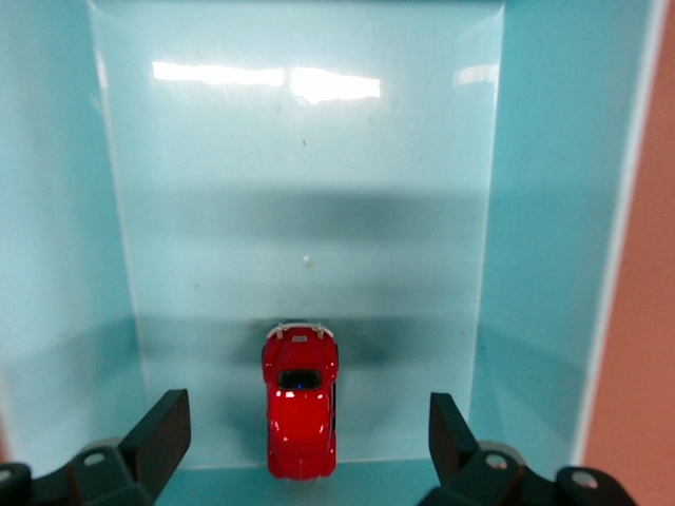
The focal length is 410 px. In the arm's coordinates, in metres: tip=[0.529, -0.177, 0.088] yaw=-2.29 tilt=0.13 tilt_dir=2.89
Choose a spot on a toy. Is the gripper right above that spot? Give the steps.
Toy: at (299, 350)
Where the gripper would land: (312, 312)
Offset right in the image ≈ -0.008 m
Offset up in the image ≈ -0.010 m
Image right, in the arm's axes = (cos(yaw), sin(yaw)) = (cos(-2.29), sin(-2.29)) = (-0.659, -0.752)
Image up, in the arm's axes = (-sin(yaw), cos(yaw)) = (0.752, -0.659)
Move = offset right × image right + offset up × image up = -0.008 × (-0.659, -0.752) + (-0.010) × (0.752, -0.659) = (-0.002, 0.013) m
New position = tip + move = (0.529, -0.177) + (-0.002, 0.013) = (0.527, -0.164) m
Length of the move = √((-0.002)² + 0.013²) = 0.013 m
Lined up (within 0.02 m)? 0.013 < 0.02, so yes
